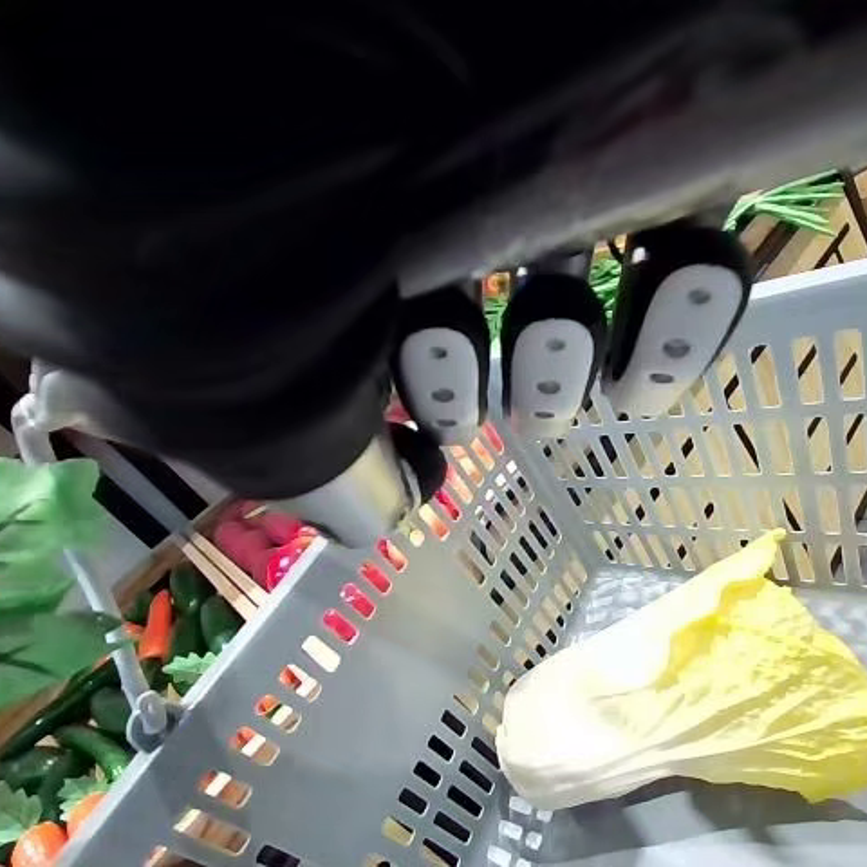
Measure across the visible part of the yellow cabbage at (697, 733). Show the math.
Actual size ~ 14.4 cm
Edge pixels: (568, 807), (849, 649)
Size in the image = sqrt((849 - 568)**2 + (807 - 649)**2) = 322 px
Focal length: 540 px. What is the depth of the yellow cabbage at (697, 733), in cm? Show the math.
Distance from the camera = focal length * actual size / size in the image = 540 * 14.4 / 322 = 24.1 cm
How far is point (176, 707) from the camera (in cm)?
19.5
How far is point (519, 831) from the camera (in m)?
0.295
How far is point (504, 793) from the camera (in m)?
0.309
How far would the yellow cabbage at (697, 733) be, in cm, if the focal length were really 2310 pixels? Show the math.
Distance from the camera = focal length * actual size / size in the image = 2310 * 14.4 / 322 = 103.3 cm
